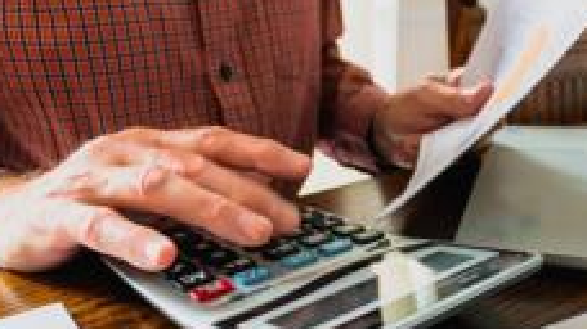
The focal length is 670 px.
the depth at the calculator (cm)? Format: JSON
=> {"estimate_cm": 27.5}
